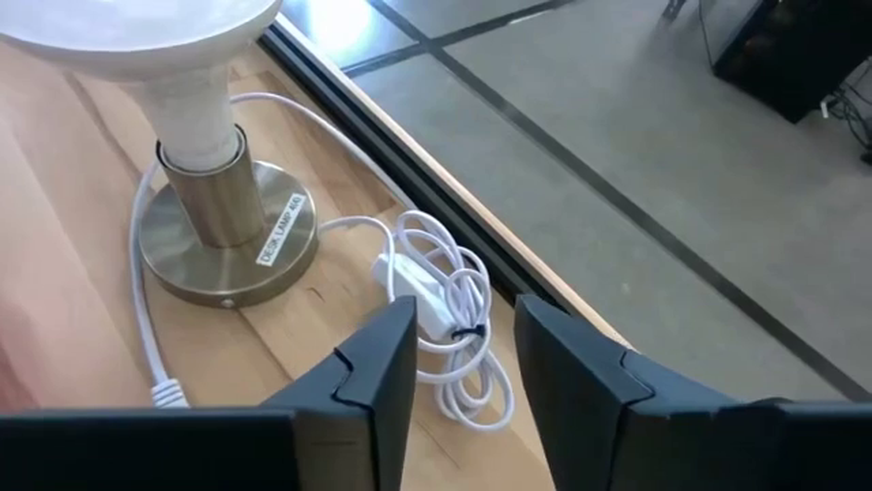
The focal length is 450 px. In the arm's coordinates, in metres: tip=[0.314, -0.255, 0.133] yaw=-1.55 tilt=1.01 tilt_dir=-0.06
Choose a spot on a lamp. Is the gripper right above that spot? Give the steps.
Lamp: at (228, 237)
Where the gripper would land: (421, 449)
Offset right in the image ≈ -0.111 m
Offset up in the image ≈ 0.096 m
Image right, in the arm's axes = (cos(yaw), sin(yaw)) = (cos(-1.55), sin(-1.55)) = (0.021, -1.000)
Image up, in the arm's axes = (-sin(yaw), cos(yaw)) = (1.000, 0.021)
Move = offset right * image right + offset up * image up = -0.111 * (0.021, -1.000) + 0.096 * (1.000, 0.021) = (0.094, 0.113) m
Target = tip + move = (0.314, -0.255) + (0.094, 0.113) = (0.408, -0.142) m
Length of the move = sqrt(0.094^2 + 0.113^2) = 0.147 m
Lined up (within 0.02 m)? 0.147 >= 0.02, so no
